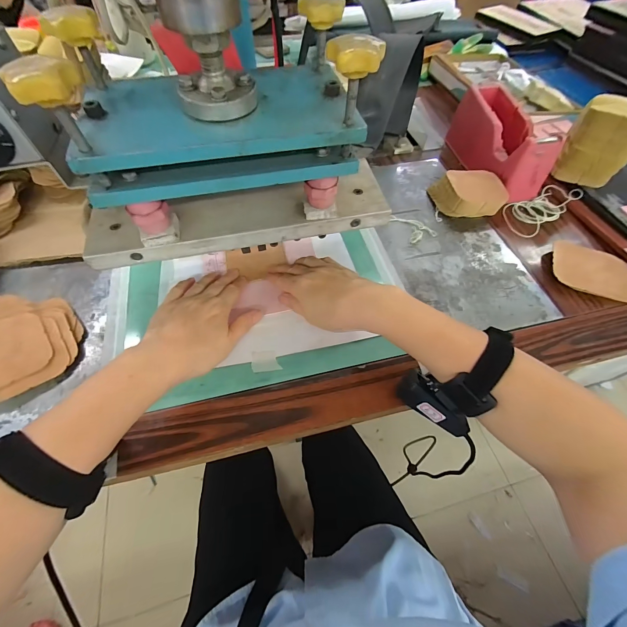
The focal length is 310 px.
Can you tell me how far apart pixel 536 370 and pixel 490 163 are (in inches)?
15.45

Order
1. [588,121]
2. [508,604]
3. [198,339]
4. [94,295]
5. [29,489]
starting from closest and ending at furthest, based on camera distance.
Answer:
1. [29,489]
2. [198,339]
3. [94,295]
4. [588,121]
5. [508,604]

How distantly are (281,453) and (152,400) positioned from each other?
0.871 m

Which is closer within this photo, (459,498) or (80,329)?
(80,329)

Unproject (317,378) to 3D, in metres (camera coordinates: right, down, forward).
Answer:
(0.005, 0.071, 0.338)

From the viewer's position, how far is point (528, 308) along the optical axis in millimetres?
382

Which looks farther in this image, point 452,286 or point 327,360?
point 452,286

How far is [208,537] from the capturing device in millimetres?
495

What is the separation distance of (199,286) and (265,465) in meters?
0.350

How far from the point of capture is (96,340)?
0.357 metres

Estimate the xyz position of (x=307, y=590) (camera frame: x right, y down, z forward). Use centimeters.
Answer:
(-0.8, 34.6, 38.4)

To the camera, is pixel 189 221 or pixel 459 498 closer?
pixel 189 221

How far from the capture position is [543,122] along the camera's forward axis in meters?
0.578

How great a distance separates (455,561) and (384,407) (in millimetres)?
889

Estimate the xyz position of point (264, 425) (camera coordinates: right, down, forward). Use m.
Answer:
(-0.050, 0.113, 0.311)

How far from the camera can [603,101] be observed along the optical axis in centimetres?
44.1

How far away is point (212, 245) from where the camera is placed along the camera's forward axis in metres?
0.309

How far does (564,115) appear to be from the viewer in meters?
0.578

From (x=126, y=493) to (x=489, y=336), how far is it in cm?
108.8

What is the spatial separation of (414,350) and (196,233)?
235 mm

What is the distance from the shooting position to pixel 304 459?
2.064 ft

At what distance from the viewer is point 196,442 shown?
0.303 meters

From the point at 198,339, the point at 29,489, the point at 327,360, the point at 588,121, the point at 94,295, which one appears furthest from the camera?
the point at 588,121
